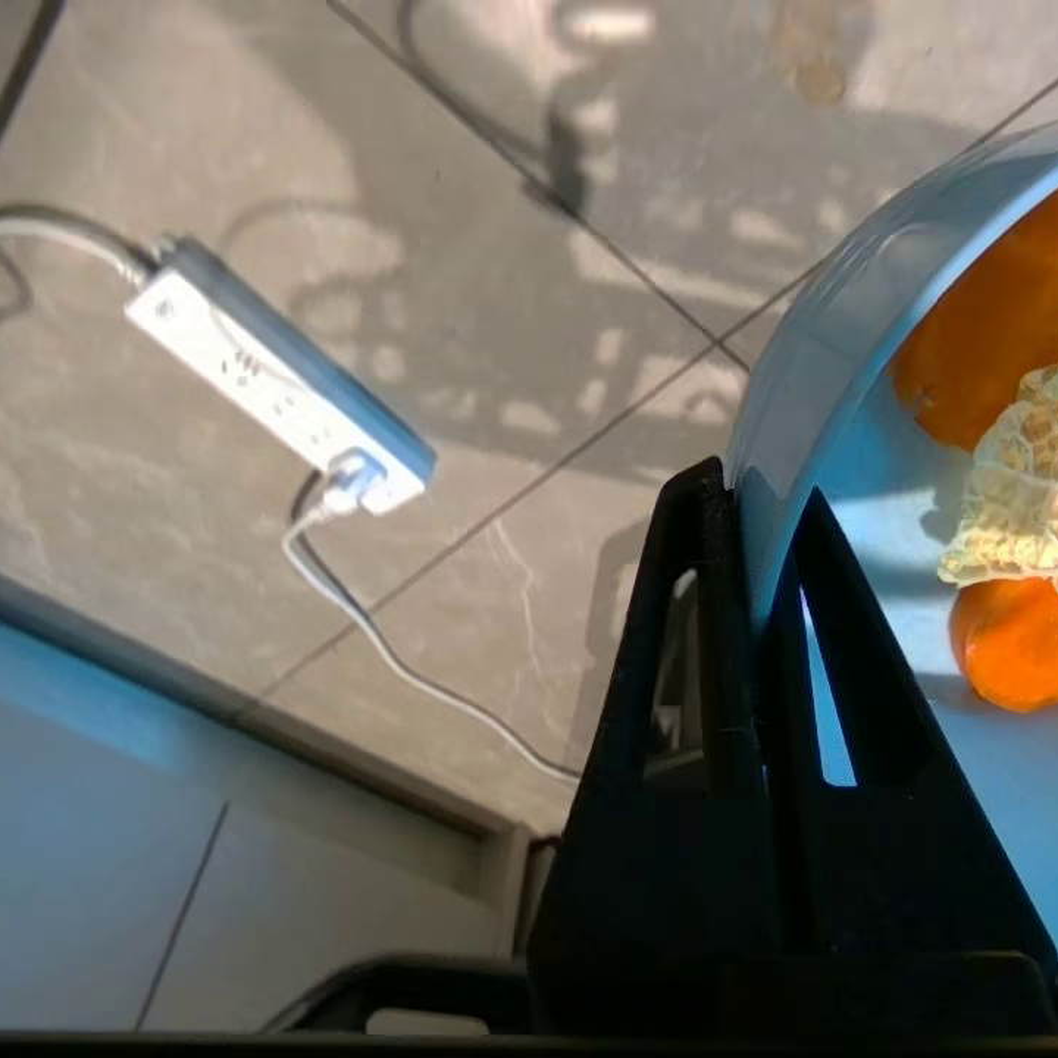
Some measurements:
How wide is the white power strip, for grasping purposes, in metres? A rough figure will do. Just the number. Answer: 0.06
Estimate the camera's range to the white power strip. [metres] A rough figure will do. Just the number. Answer: 0.56
how long is the white power strip
[metres] A rough figure will do. Just the number. Answer: 0.21
